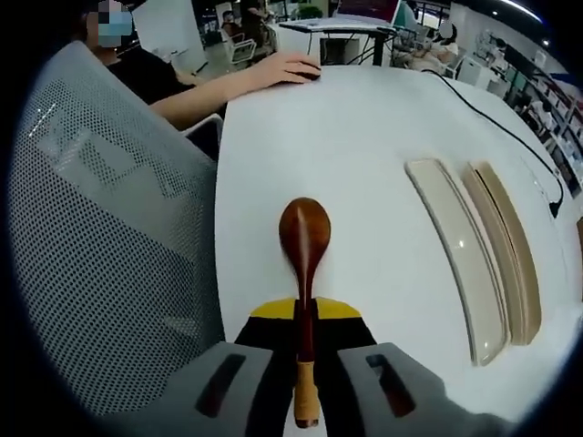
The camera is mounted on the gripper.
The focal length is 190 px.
Where along the depth axis is the dark brown wooden spoon, counting from the camera? (in centimeters) Approximately 13.3 cm
Find any beige long cutlery case. Give the pixel, then the depth in centimeters. x=460, y=249, 13.3 cm
Would you say pixel x=153, y=243 lies more than 9.1 cm from where the camera is? Yes
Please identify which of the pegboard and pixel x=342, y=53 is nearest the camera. Pegboard not found
Can you tell how far pixel x=455, y=157 is from the camera? (in centimeters) Approximately 19.3 cm
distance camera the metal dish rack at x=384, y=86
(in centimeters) Not found
